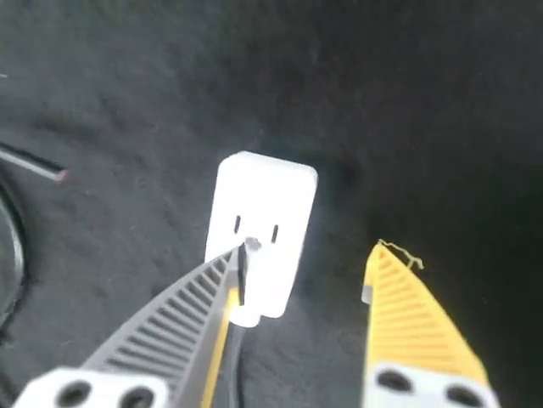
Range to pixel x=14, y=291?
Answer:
About 16.2 cm
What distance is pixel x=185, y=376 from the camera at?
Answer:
About 7.7 cm
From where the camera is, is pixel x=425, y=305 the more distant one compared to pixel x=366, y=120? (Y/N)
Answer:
N
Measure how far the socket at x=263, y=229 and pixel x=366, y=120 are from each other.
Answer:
About 5.0 cm
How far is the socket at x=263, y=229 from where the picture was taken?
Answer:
About 12.9 cm
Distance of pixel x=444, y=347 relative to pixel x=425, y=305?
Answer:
About 1.4 cm
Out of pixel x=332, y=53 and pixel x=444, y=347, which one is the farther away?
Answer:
Pixel x=332, y=53
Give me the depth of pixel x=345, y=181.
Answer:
About 13.3 cm
